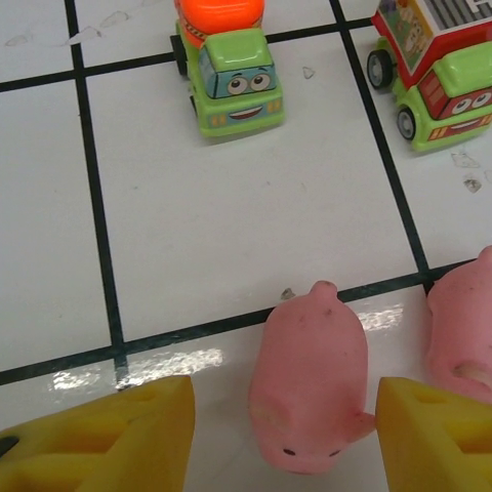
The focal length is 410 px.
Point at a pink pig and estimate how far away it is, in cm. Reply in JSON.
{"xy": [309, 381], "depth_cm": 10.0}
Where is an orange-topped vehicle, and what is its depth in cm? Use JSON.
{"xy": [222, 53], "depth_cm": 11.6}
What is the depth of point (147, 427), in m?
0.067
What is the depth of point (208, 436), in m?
0.118
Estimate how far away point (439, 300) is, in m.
0.117
